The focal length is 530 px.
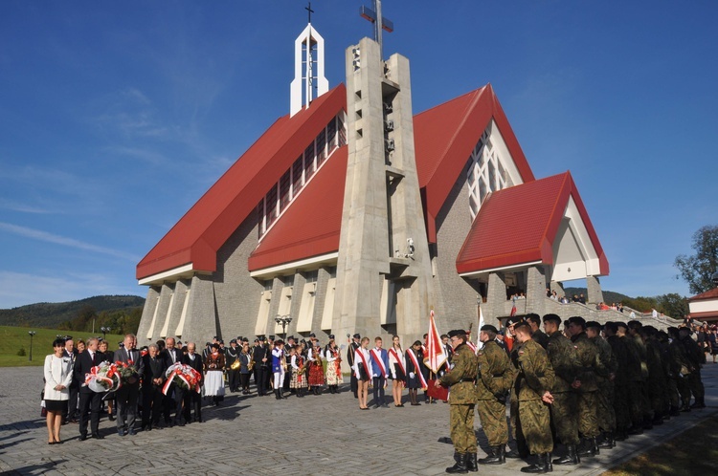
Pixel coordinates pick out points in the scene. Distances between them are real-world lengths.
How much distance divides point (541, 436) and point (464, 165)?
88.3 feet

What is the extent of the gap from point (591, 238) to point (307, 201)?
57.8 ft

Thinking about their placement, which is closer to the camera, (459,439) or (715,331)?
(459,439)

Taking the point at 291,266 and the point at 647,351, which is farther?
the point at 291,266

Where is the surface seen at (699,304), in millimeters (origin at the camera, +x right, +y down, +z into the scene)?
(28202, 5513, 43844)

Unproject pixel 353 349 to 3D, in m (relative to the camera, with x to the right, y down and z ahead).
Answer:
(-0.15, 3.09, 14.64)

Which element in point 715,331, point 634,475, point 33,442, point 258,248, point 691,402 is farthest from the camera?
point 258,248

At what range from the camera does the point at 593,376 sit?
7246 mm

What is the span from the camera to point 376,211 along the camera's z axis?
2447 cm

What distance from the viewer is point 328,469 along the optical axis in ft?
21.8

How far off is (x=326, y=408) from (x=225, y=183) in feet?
95.9

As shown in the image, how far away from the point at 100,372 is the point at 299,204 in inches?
1003

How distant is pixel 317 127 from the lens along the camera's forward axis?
114 ft

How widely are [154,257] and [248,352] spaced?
71.6 ft

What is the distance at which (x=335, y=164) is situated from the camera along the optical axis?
3559 cm

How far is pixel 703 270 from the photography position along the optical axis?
60.5m

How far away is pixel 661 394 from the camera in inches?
373

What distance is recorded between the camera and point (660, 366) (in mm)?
9531

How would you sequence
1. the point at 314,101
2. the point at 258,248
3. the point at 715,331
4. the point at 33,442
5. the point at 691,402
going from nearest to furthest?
the point at 33,442, the point at 691,402, the point at 715,331, the point at 258,248, the point at 314,101

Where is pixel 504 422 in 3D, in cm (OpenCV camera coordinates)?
(186, 238, 679)

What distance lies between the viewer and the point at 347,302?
23.2 metres

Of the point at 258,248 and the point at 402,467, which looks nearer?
the point at 402,467

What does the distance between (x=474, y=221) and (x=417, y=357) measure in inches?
784
